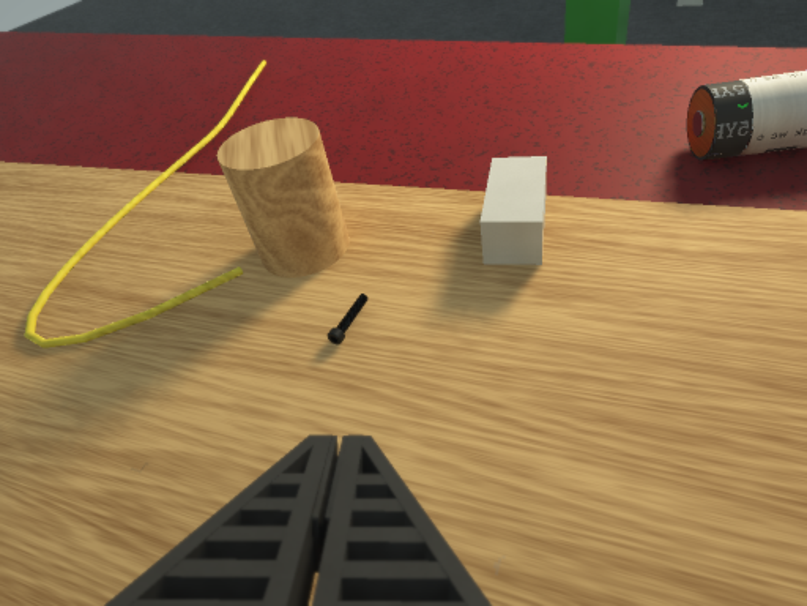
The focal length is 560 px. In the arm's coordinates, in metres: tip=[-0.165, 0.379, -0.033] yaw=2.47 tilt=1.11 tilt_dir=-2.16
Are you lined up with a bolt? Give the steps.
Bolt: at (347, 321)
Where the gripper would land if lowered straight down: (383, 554)
Error right in the image ≈ -0.016 m
Error up in the image ≈ 0.086 m
Image right, in the arm's axes = (cos(yaw), sin(yaw)) = (cos(2.47), sin(2.47)) = (-0.783, 0.622)
Image up, in the arm's axes = (-sin(yaw), cos(yaw)) = (-0.622, -0.783)
Move = error right × image right + error up × image up = -0.016 × (-0.783, 0.622) + 0.086 × (-0.622, -0.783) = (-0.041, -0.077) m
Goal = tip + move = (-0.165, 0.379) + (-0.041, -0.077) = (-0.206, 0.302) m
Length of the move = √((-0.041)² + (-0.077)²) = 0.087 m
Lined up (within 0.02 m)? 0.087 ≥ 0.02, so no
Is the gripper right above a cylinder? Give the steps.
Cylinder: at (286, 196)
Where the gripper would land if lowered straight down: (383, 554)
Error right in the image ≈ -0.035 m
Error up in the image ≈ 0.121 m
Image right, in the arm's axes = (cos(yaw), sin(yaw)) = (cos(2.47), sin(2.47)) = (-0.783, 0.622)
Image up, in the arm's axes = (-sin(yaw), cos(yaw)) = (-0.622, -0.783)
Move = error right × image right + error up × image up = -0.035 × (-0.783, 0.622) + 0.121 × (-0.622, -0.783) = (-0.048, -0.117) m
Goal = tip + move = (-0.165, 0.379) + (-0.048, -0.117) = (-0.213, 0.262) m
Length of the move = √((-0.048)² + (-0.117)²) = 0.126 m
Lined up (within 0.02 m)? 0.126 ≥ 0.02, so no
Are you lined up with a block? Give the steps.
Block: at (514, 212)
Where the gripper would land if lowered straight down: (383, 554)
Error right in the image ≈ 0.051 m
Error up in the image ≈ 0.119 m
Image right, in the arm's axes = (cos(yaw), sin(yaw)) = (cos(2.47), sin(2.47)) = (-0.783, 0.622)
Image up, in the arm's axes = (-sin(yaw), cos(yaw)) = (-0.622, -0.783)
Move = error right × image right + error up × image up = 0.051 × (-0.783, 0.622) + 0.119 × (-0.622, -0.783) = (-0.114, -0.061) m
Goal = tip + move = (-0.165, 0.379) + (-0.114, -0.061) = (-0.279, 0.318) m
Length of the move = √((-0.114)² + (-0.061)²) = 0.129 m
Lined up (within 0.02 m)? 0.129 ≥ 0.02, so no
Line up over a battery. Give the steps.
Battery: at (749, 115)
Where the gripper would land if lowered straight down: (383, 554)
Error right in the image ≈ 0.156 m
Error up in the image ≈ 0.165 m
Image right, in the arm's axes = (cos(yaw), sin(yaw)) = (cos(2.47), sin(2.47)) = (-0.783, 0.622)
Image up, in the arm's axes = (-sin(yaw), cos(yaw)) = (-0.622, -0.783)
Move = error right × image right + error up × image up = 0.156 × (-0.783, 0.622) + 0.165 × (-0.622, -0.783) = (-0.225, -0.032) m
Goal = tip + move = (-0.165, 0.379) + (-0.225, -0.032) = (-0.390, 0.347) m
Length of the move = √((-0.225)² + (-0.032)²) = 0.227 m
Already lined up (within 0.02 m)? 0.227 ≥ 0.02, so no
